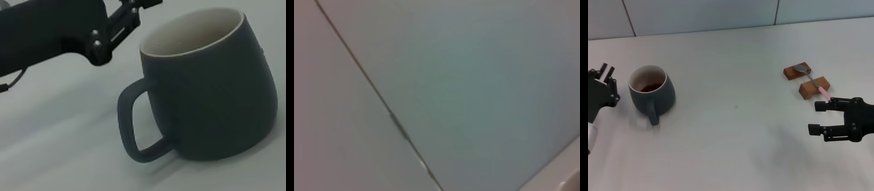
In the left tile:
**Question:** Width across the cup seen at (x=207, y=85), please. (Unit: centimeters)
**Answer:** 11.4 centimeters

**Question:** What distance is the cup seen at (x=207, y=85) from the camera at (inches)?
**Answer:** 18.8 inches

